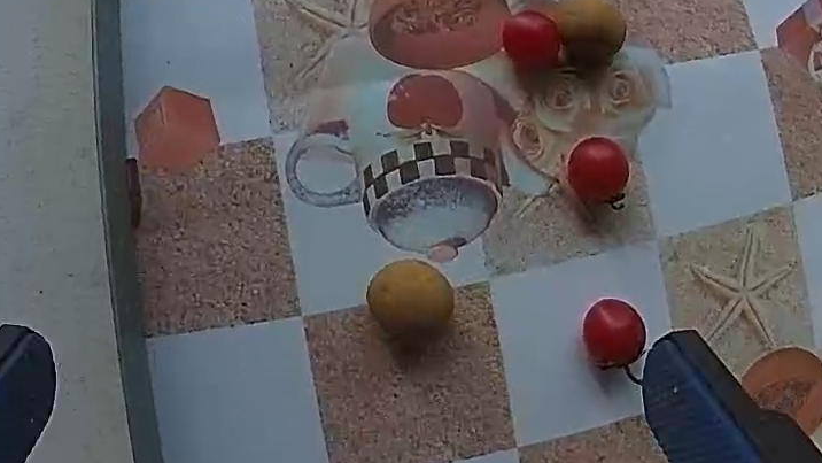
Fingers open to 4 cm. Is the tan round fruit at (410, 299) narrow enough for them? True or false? true
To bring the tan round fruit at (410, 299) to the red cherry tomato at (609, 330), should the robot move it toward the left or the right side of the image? right
